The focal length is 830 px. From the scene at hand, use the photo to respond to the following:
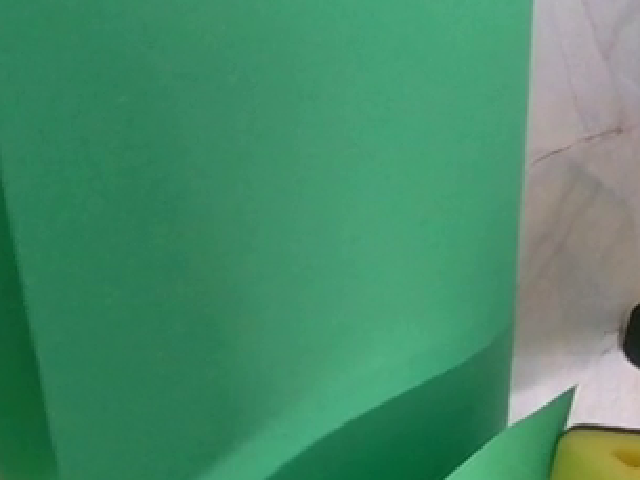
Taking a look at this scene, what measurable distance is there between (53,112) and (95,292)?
0.073 ft

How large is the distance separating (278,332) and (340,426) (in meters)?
0.023

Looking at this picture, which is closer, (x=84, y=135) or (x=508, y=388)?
(x=84, y=135)

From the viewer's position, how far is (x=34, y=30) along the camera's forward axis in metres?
0.087

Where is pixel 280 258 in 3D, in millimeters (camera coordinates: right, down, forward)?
(-6, 3, 115)

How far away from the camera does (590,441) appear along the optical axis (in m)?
0.142

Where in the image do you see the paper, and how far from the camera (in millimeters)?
(236, 126), 106 millimeters

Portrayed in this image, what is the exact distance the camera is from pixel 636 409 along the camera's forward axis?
7.85 inches

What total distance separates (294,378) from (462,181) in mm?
43

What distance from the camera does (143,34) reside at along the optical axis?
3.74 inches

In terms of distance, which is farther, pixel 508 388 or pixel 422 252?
pixel 508 388

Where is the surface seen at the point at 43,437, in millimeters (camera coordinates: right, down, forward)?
(-35, 25, 100)

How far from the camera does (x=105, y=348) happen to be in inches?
3.97

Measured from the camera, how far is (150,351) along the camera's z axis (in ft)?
0.343

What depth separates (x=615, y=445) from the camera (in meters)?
0.139

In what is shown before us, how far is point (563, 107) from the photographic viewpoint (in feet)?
0.500

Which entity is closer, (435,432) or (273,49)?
(273,49)

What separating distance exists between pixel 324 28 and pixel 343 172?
0.021m
